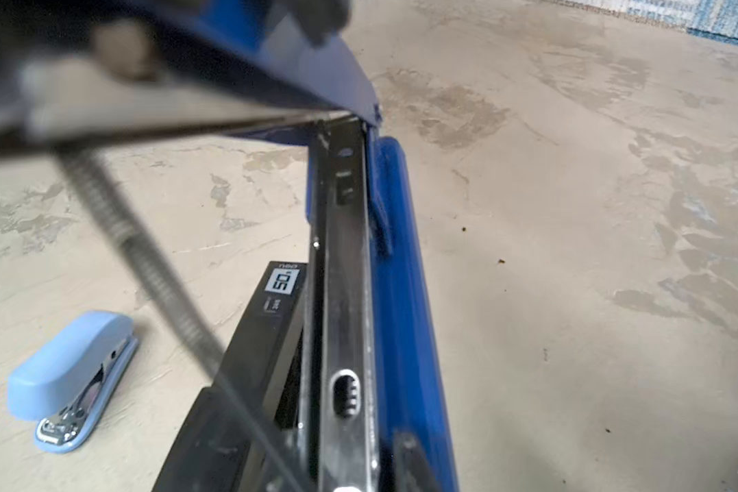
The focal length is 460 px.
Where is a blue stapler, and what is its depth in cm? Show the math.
Position in the image: (62, 385)
Edges: (50, 341), (104, 405)
Span in the image = sqrt((104 - 50)^2 + (405 - 341)^2) = 84 px
Physical span: about 4.0 cm
Distance from the camera = focal length * physical span / span in the image = 460 * 4.0 / 84 = 21.9 cm
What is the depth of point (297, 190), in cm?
33.9
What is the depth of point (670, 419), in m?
0.20
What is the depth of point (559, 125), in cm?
36.6
